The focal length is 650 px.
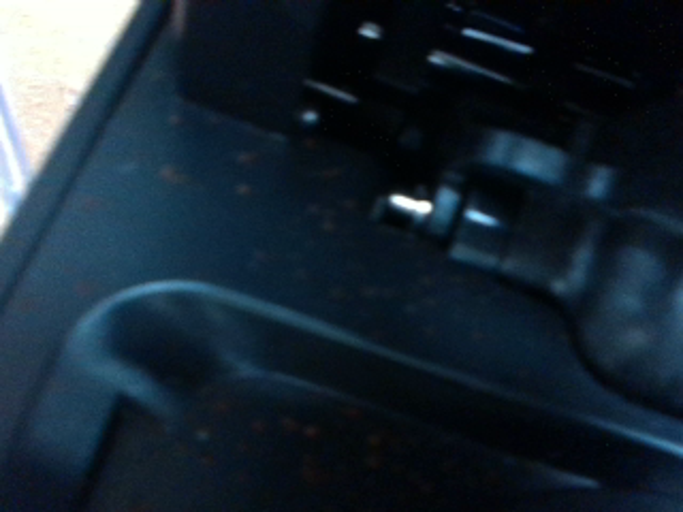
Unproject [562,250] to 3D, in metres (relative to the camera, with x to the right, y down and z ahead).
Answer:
(0.019, 0.000, 0.061)

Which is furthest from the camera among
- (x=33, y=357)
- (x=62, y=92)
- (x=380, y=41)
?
(x=62, y=92)

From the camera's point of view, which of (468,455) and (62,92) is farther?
(62,92)

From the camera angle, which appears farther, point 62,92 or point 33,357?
point 62,92

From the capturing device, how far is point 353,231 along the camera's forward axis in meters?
0.059

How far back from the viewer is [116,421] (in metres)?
0.052

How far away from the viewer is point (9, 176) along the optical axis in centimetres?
12.2

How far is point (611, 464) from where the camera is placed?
6.0cm

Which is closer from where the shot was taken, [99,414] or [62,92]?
[99,414]

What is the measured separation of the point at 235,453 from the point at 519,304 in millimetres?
29

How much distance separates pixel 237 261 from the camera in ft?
0.179

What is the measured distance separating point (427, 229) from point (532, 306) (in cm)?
1.2

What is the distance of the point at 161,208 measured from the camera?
0.180 ft

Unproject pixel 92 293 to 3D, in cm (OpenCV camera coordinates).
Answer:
(-2.0, 0.3, 5.0)

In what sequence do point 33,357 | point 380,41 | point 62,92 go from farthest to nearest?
point 62,92
point 380,41
point 33,357

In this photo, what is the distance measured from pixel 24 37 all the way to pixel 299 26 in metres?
0.327

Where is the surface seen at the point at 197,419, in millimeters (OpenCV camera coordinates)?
(-13, 14, 56)

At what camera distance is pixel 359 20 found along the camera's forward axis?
0.069m

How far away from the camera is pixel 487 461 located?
0.201 ft

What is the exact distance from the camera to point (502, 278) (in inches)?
2.40

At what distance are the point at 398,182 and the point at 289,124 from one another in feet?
0.040

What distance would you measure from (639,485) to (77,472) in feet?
0.161

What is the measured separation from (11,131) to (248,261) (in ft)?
0.268
